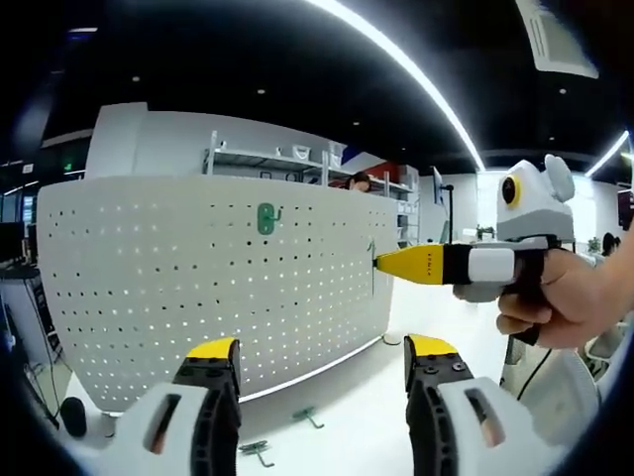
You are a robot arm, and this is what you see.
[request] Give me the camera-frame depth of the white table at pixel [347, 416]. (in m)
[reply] 0.257
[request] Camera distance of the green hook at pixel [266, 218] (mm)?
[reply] 290
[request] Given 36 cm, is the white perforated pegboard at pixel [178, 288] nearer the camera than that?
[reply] Yes
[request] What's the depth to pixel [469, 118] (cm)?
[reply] 238.6
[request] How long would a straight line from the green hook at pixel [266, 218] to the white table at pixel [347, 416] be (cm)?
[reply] 34.8
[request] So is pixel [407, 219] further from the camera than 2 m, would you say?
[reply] Yes
